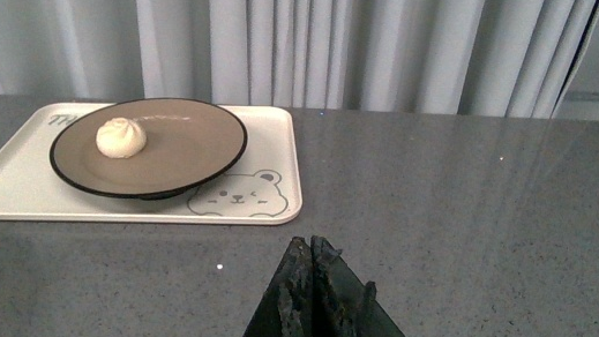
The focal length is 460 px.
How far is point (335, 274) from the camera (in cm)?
8.4
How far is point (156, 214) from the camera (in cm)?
49.5
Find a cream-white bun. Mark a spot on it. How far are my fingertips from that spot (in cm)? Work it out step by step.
Where the fingertips would meet: at (296, 249), depth: about 10.0 cm
Cream-white bun: at (119, 137), depth: about 53.6 cm
Ahead = object depth - fingertip depth = 53.6 - 10.0 = 43.6 cm
Right of the fingertips: about -17.2 cm
Down from the fingertips: about -3.2 cm
Distance = sqrt(ahead^2 + right^2 + down^2) = sqrt(43.6^2 + (-17.2)^2 + (-3.2)^2) = 47.0 cm
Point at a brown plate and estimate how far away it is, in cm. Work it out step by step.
Pixel: (196, 140)
Edge pixels: (51, 148), (245, 148)
Apparent size = 245 - 51 = 194 px
Actual size: about 22.4 cm
Depth = focal length * actual size / apparent size = 460 * 22.4 / 194 = 53.1 cm
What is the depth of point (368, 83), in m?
0.725
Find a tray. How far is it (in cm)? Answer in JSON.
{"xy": [17, 186], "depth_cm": 53.3}
